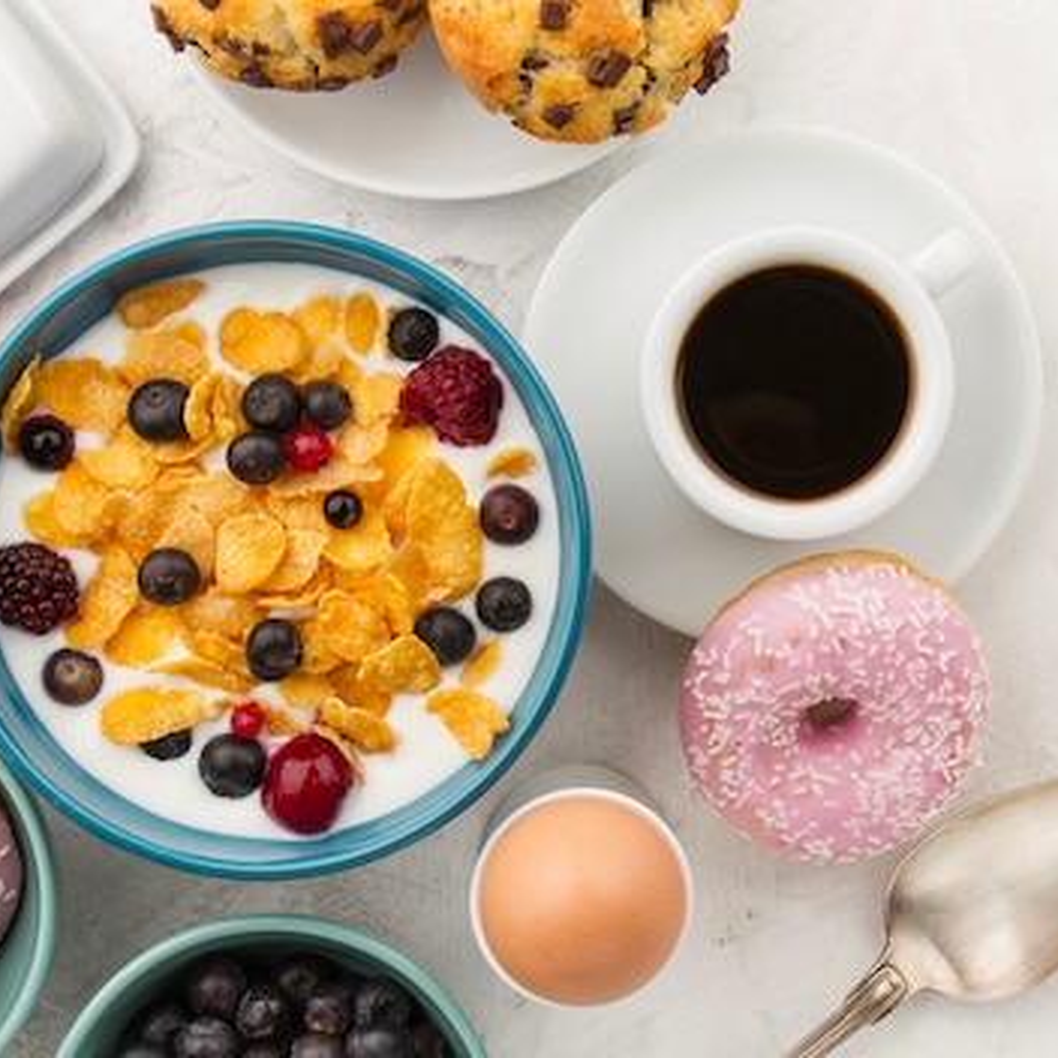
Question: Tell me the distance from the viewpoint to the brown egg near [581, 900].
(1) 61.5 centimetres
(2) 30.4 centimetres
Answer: (1) 61.5 centimetres

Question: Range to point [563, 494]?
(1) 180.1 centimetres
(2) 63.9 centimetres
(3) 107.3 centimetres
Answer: (2) 63.9 centimetres

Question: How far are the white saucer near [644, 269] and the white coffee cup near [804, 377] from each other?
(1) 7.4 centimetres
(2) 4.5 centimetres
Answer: (2) 4.5 centimetres

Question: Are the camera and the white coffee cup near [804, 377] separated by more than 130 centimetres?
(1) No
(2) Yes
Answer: (1) No

